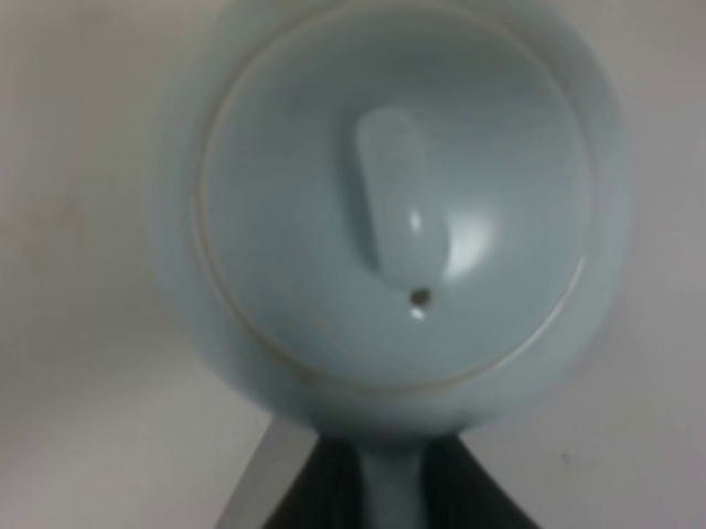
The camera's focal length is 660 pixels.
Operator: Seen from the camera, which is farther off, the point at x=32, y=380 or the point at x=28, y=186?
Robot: the point at x=32, y=380
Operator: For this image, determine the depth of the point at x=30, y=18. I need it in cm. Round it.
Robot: 15 centimetres
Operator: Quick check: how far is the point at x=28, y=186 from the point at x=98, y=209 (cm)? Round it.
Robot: 2 centimetres
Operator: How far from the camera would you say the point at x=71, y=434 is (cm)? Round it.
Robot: 23 centimetres
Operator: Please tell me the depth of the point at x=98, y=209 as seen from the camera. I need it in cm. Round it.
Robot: 19 centimetres
